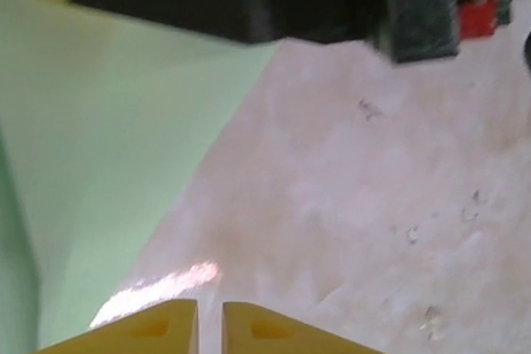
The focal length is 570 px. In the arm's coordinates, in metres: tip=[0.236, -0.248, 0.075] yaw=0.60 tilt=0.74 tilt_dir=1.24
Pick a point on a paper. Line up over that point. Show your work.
Paper: at (73, 145)
Spot straight below the gripper: (65, 246)
Offset right in the image ~ 0.003 m
Offset up in the image ~ 0.026 m
Image right, in the arm's axes = (cos(yaw), sin(yaw)) = (cos(0.60), sin(0.60)) = (0.825, 0.565)
Image up, in the arm's axes = (-sin(yaw), cos(yaw)) = (-0.565, 0.825)
Move = offset right * image right + offset up * image up = 0.003 * (0.825, 0.565) + 0.026 * (-0.565, 0.825) = (-0.012, 0.023) m
Goal = tip + move = (0.236, -0.248) + (-0.012, 0.023) = (0.224, -0.225) m
Distance to move = sqrt((-0.012)**2 + 0.023**2) = 0.026 m
Lined up to begin with (within 0.02 m)? 0.026 >= 0.02, so no
